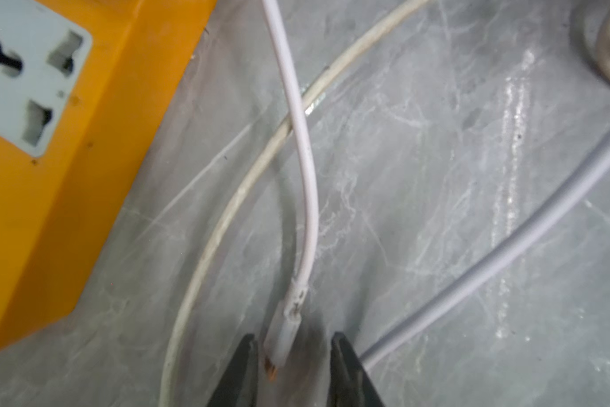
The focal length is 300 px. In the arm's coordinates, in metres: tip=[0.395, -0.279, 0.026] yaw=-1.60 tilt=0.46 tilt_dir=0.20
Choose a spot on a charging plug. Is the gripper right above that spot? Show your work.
Charging plug: at (283, 334)
Spot straight below the gripper: (298, 341)
Gap right in the picture ≈ -0.004 m
Gap up in the picture ≈ 0.003 m
Picture right, in the arm's axes = (cos(yaw), sin(yaw)) = (cos(-1.60), sin(-1.60)) = (-0.029, -1.000)
Picture up, in the arm's axes = (-sin(yaw), cos(yaw)) = (1.000, -0.029)
Move = gap right × picture right + gap up × picture up = -0.004 × (-0.029, -1.000) + 0.003 × (1.000, -0.029) = (0.003, 0.004) m
New position = tip + move = (0.395, -0.279) + (0.003, 0.004) = (0.398, -0.275) m
Length of the move = √(0.003² + 0.004²) = 0.005 m
Lined up (within 0.02 m)? 0.005 < 0.02, so yes
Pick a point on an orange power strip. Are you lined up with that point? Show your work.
Orange power strip: at (18, 204)
Spot straight below the gripper: (298, 341)
Gap right in the picture ≈ -0.071 m
Gap up in the picture ≈ 0.045 m
Picture right, in the arm's axes = (cos(yaw), sin(yaw)) = (cos(-1.60), sin(-1.60)) = (-0.029, -1.000)
Picture up, in the arm's axes = (-sin(yaw), cos(yaw)) = (1.000, -0.029)
Move = gap right × picture right + gap up × picture up = -0.071 × (-0.029, -1.000) + 0.045 × (1.000, -0.029) = (0.047, 0.070) m
New position = tip + move = (0.395, -0.279) + (0.047, 0.070) = (0.442, -0.209) m
Length of the move = √(0.047² + 0.070²) = 0.084 m
Lined up (within 0.02 m)? 0.084 ≥ 0.02, so no
